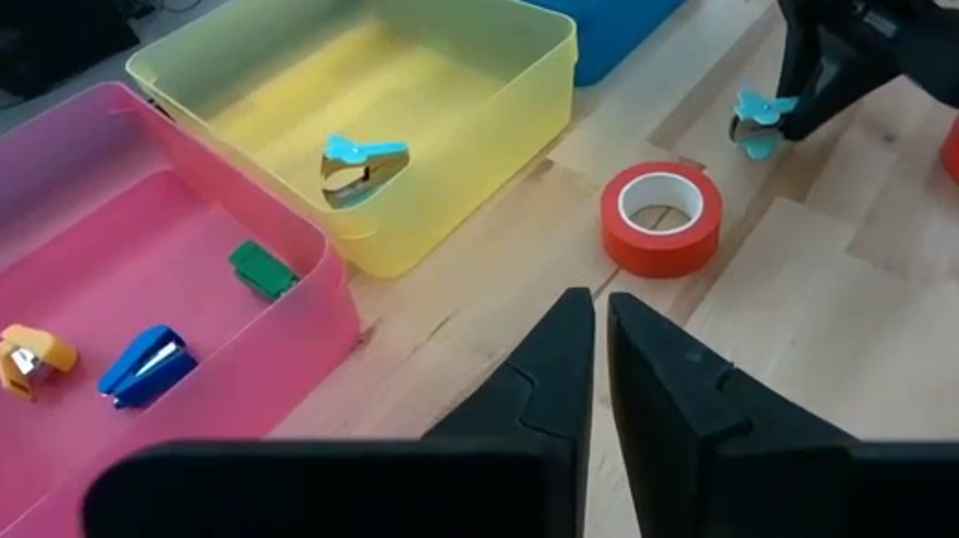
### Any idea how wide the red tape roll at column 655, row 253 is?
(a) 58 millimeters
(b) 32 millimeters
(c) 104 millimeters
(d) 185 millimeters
a

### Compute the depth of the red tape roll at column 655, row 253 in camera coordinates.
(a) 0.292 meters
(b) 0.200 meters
a

